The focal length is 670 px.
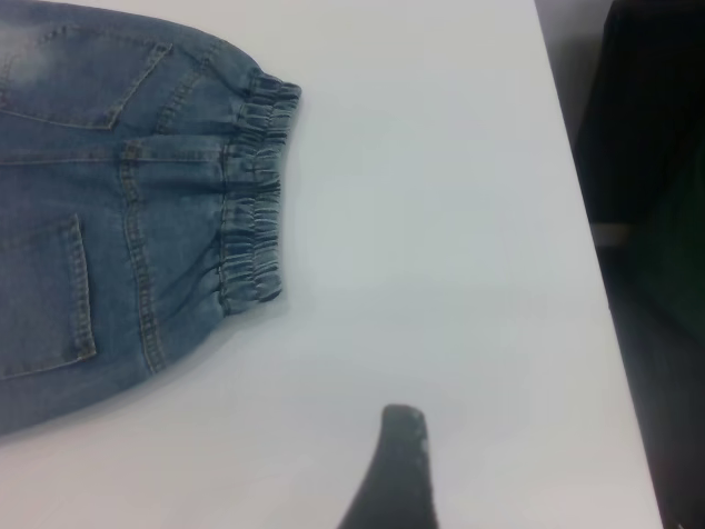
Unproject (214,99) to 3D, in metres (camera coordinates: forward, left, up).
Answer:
(0.563, 0.115, 0.137)

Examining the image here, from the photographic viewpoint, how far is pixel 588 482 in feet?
1.358

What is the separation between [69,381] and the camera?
43.7 centimetres

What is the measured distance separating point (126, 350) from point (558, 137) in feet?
1.253

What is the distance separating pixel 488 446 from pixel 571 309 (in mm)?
121

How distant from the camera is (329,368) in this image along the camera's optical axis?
45.2 cm

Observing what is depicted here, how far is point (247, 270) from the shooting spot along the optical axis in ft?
1.571

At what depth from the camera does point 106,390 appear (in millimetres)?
436

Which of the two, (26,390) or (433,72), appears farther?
(433,72)

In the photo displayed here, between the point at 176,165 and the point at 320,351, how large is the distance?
186 mm

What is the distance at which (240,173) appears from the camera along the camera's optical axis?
521mm

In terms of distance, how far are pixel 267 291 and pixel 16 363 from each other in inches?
6.62

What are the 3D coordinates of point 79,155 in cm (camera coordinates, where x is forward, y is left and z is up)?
(52.1, 20.9, 8.4)

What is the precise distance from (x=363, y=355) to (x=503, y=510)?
0.130m

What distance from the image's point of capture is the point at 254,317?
18.65 inches

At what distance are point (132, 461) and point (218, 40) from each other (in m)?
0.370

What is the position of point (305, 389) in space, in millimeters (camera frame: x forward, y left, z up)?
(444, 31, -82)

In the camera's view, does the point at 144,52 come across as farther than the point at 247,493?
Yes

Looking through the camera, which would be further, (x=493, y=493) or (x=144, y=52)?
(x=144, y=52)

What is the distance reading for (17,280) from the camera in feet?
1.543

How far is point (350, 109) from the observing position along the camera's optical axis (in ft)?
1.931
